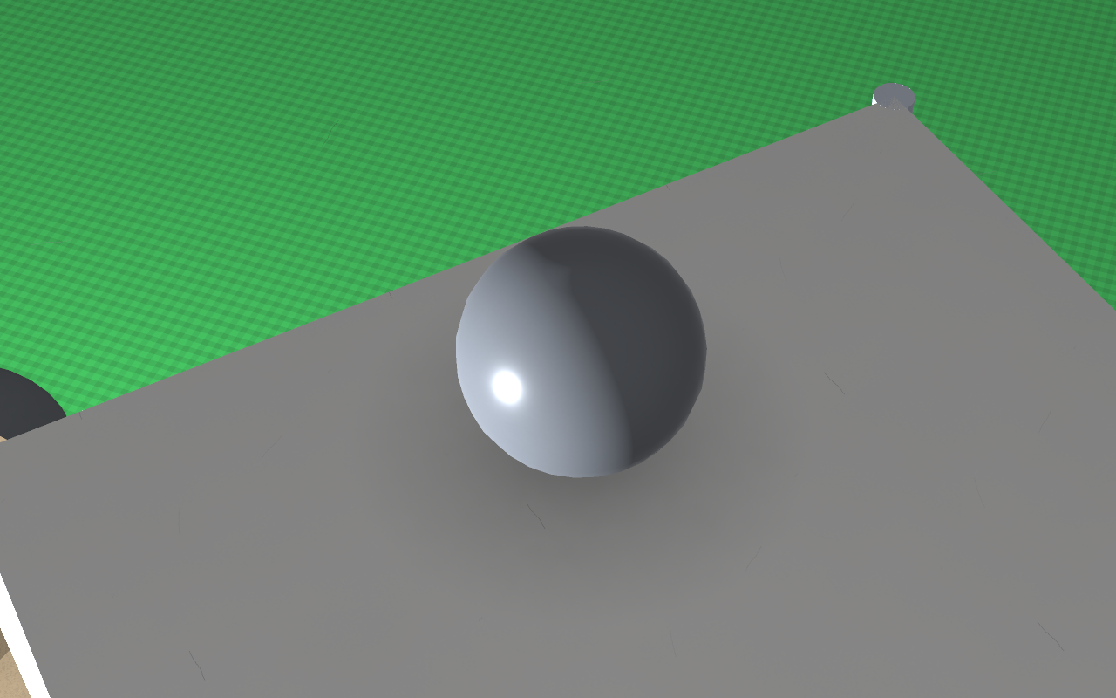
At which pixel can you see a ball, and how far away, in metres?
(581, 352), 0.442 metres

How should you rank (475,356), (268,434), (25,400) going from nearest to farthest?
(475,356), (268,434), (25,400)

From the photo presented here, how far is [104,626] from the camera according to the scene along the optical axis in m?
0.459

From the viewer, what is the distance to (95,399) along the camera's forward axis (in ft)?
4.023

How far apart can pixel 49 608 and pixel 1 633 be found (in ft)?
2.143

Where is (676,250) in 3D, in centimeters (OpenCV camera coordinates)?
(3.6, -3.0, 54.7)

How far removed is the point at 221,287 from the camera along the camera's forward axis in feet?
4.251

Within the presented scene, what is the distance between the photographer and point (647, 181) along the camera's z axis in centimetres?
136.6

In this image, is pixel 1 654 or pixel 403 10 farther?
pixel 403 10

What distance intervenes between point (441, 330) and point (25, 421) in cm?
74.7

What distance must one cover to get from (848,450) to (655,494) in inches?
2.21

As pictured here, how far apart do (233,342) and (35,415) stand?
145mm

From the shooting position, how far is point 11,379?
3.987 feet

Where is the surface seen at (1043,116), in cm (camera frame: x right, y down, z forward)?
(38.4, -18.4, 141.1)

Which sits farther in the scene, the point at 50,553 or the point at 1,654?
the point at 1,654

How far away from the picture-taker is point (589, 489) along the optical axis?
1.596ft

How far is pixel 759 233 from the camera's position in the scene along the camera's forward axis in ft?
1.811

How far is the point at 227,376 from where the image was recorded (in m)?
0.515
